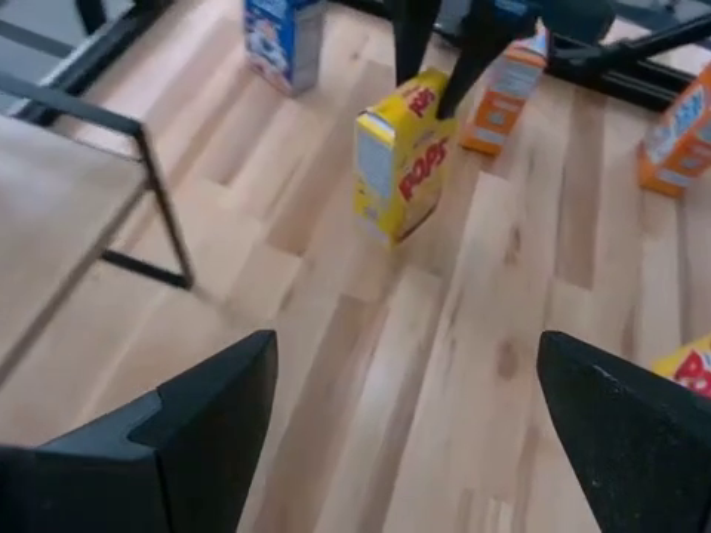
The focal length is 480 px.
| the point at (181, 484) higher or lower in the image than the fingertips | Lower. |
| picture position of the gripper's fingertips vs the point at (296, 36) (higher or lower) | Lower. |
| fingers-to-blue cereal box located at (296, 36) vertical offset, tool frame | 0.111 m up. |
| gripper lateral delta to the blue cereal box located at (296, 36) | 0.083 m to the left. |
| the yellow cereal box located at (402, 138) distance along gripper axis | 0.227 m. |
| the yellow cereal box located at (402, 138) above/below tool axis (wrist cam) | 0.030 m up. |
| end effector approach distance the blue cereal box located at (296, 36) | 0.418 m. |
